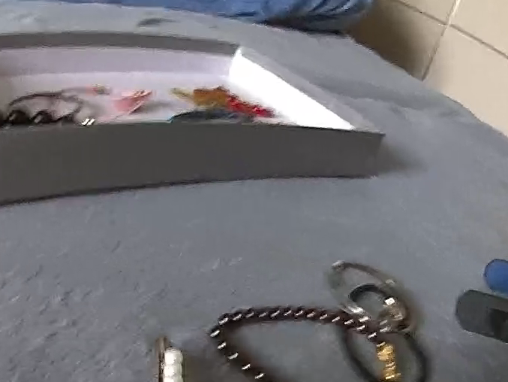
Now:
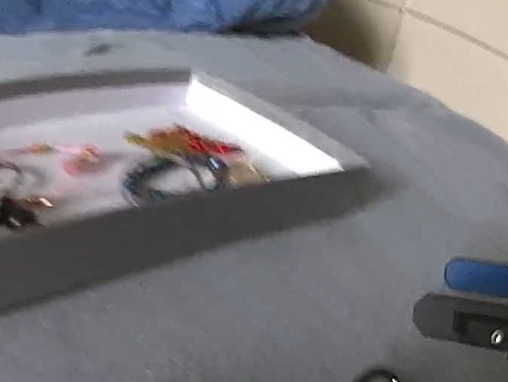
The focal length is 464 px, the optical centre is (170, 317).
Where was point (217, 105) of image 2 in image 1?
[257, 77]
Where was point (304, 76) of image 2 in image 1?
[340, 69]
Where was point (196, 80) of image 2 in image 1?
[240, 53]
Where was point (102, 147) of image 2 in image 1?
[152, 94]
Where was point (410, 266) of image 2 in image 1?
[414, 224]
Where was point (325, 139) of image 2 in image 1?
[348, 111]
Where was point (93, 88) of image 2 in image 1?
[146, 47]
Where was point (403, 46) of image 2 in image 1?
[442, 58]
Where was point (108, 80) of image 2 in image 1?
[160, 42]
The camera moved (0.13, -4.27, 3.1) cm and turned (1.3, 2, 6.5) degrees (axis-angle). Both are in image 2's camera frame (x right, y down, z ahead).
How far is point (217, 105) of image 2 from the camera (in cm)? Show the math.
Same point in image 1: (257, 77)
Lens distortion: too large to triangulate
Estimated depth ~ 35.7 cm
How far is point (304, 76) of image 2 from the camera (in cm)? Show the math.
Same point in image 1: (340, 69)
Lens distortion: too large to triangulate
Estimated depth ~ 62.1 cm
